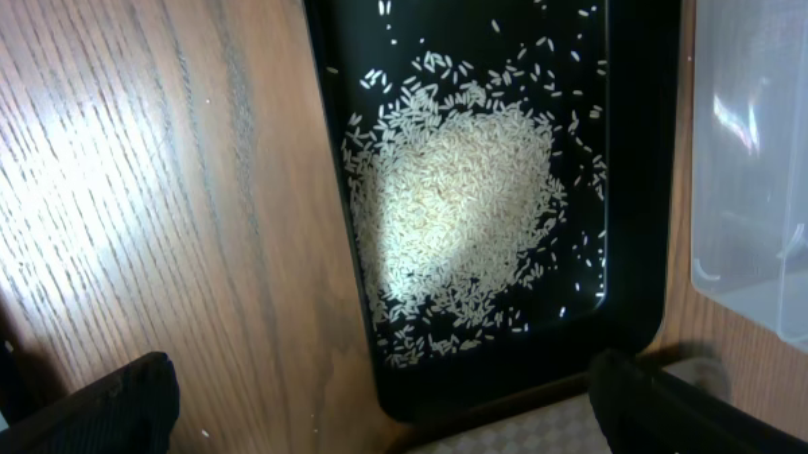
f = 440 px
I can touch the black tray located at (426, 391) with my fingertips by moving 30 mm right, 150 mm down and 133 mm forward.
